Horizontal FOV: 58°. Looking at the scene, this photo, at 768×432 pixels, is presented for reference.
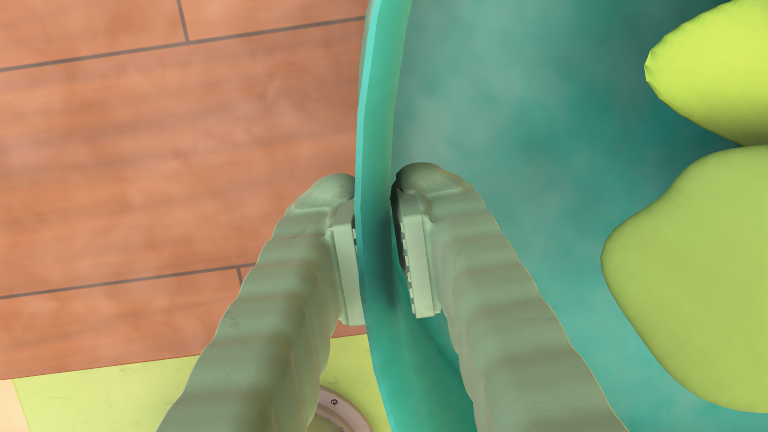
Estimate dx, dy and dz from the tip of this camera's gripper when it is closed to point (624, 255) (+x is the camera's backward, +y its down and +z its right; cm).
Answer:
(-1.7, 0.9, 8.7)

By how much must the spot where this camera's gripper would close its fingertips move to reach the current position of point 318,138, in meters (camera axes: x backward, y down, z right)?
(-0.182, -0.052, -0.039)

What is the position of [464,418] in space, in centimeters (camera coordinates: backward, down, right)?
(-34.1, 10.0, 4.0)

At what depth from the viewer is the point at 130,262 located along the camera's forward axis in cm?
44.0

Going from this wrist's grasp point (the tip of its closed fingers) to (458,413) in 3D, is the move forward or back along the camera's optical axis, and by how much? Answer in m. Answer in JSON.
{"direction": "forward", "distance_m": 0.102}

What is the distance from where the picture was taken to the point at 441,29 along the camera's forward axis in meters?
0.352

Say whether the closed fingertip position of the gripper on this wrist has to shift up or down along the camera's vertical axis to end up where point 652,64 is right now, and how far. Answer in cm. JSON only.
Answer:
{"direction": "up", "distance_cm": 6.3}

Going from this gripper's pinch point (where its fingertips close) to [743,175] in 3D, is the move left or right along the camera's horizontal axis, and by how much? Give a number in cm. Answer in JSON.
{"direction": "right", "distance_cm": 12.9}

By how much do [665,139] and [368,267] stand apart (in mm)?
250

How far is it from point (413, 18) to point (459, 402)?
196 mm

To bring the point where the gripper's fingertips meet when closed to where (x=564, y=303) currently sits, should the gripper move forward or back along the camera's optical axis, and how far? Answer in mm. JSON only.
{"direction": "forward", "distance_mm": 172}

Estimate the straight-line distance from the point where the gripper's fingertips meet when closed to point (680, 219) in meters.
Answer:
0.108

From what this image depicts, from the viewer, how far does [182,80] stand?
0.404 metres

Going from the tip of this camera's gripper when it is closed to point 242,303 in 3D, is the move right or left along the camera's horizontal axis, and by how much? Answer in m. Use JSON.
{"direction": "left", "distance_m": 0.032}

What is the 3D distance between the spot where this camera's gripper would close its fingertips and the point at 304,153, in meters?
0.196

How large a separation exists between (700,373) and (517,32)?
189 mm

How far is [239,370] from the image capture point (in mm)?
130

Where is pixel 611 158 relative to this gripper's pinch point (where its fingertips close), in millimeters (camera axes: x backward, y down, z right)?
(-149, -37, 125)

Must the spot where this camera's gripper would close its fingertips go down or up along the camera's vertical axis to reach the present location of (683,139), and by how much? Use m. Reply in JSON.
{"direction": "up", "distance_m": 0.047}

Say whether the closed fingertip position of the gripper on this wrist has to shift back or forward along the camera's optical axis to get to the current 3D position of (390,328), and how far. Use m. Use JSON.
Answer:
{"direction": "back", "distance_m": 0.023}
